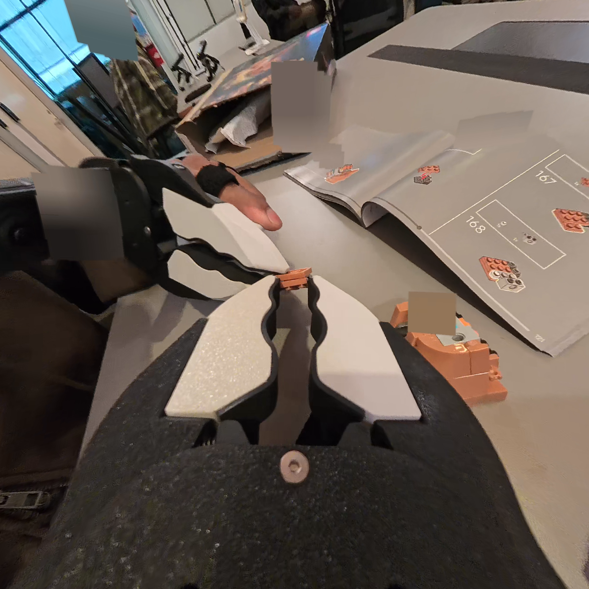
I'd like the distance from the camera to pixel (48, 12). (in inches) 153.4 in
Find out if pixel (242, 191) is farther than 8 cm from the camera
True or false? True
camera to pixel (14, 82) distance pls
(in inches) 102.1 in
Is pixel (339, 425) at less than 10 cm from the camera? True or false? True
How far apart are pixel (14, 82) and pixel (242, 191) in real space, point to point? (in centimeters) 436.0 cm
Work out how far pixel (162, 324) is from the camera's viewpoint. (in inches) 10.9 in
